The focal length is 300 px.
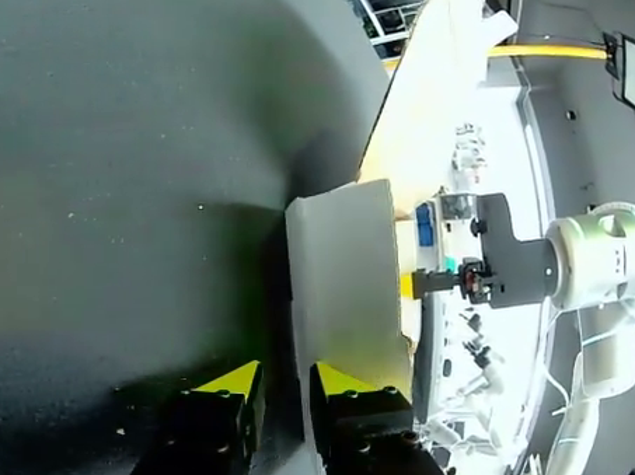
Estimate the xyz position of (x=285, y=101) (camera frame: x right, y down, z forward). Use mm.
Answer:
(-18, -81, 163)

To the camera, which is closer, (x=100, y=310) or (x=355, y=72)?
(x=100, y=310)

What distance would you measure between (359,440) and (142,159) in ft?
0.335

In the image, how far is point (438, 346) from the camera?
1.443 meters

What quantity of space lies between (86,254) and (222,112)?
8.0 centimetres

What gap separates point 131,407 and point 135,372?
1.1 cm

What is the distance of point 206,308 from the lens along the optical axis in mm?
96

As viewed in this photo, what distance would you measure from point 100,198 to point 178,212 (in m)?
0.029

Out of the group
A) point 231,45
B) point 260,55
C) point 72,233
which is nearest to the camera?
point 72,233

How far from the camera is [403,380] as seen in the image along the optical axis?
10.9 cm

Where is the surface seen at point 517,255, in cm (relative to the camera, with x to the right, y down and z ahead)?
(18.9, 1.4, 23.2)

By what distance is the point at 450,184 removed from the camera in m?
4.507

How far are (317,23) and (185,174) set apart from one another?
0.250m

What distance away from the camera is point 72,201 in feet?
0.183

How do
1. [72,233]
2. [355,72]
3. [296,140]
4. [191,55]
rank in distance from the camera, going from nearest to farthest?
[72,233] → [191,55] → [296,140] → [355,72]

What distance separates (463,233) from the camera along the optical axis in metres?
4.303

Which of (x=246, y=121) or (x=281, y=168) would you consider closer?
(x=246, y=121)

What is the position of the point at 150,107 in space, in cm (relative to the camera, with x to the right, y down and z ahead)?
(-5.3, -4.4, 8.0)

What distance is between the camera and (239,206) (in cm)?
11.8

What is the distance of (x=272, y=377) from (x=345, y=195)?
0.089 metres

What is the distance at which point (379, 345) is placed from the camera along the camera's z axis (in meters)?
0.113

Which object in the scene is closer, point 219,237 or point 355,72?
point 219,237

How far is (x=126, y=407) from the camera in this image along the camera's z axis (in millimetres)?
61
